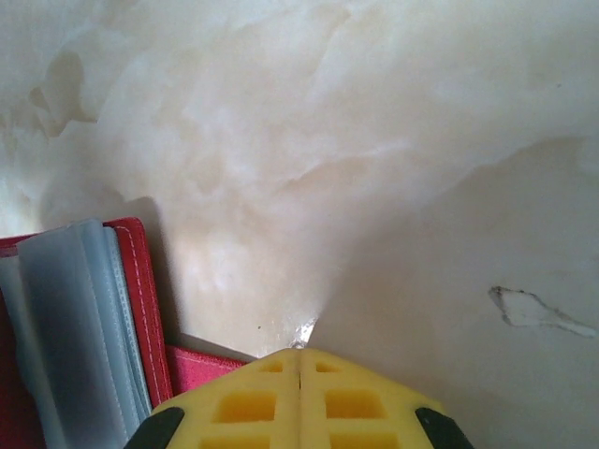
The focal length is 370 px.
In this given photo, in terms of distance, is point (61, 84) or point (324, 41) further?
point (61, 84)

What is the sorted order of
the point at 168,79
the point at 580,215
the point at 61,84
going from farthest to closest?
the point at 61,84 → the point at 168,79 → the point at 580,215

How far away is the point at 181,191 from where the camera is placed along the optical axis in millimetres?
109

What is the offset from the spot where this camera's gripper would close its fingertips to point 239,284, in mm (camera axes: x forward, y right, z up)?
(9, -17, 20)

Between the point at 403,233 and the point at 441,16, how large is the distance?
41 mm

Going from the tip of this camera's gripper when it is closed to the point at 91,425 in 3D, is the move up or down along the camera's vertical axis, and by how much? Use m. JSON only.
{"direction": "down", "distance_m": 0.022}

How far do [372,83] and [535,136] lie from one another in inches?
1.24

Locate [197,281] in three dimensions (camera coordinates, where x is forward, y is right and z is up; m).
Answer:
(0.111, -0.031, -0.016)

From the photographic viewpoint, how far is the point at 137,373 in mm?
112

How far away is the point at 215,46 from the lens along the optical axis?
0.094m

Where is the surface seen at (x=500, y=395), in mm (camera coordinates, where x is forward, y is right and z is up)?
(71, 39, -33)

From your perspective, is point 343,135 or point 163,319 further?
point 163,319

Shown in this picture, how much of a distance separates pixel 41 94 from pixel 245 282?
0.115 metres

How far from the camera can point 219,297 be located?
0.353ft

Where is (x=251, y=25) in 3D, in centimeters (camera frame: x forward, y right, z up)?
(8.7, -1.2, 4.8)

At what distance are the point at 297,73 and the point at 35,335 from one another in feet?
0.328

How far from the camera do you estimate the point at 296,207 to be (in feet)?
0.292

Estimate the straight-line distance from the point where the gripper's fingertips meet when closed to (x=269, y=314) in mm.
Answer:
16

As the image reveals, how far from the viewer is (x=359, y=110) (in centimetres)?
7.7

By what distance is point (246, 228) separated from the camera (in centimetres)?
9.8

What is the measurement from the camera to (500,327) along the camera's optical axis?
69 mm

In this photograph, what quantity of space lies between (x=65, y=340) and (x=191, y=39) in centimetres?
9.1

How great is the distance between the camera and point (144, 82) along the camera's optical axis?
110 mm

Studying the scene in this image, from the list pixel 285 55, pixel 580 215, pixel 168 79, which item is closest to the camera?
pixel 580 215

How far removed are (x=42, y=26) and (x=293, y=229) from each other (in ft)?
0.414

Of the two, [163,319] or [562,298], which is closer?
[562,298]

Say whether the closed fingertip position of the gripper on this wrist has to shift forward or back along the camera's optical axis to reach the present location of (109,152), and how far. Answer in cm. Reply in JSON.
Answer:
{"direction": "forward", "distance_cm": 3.1}
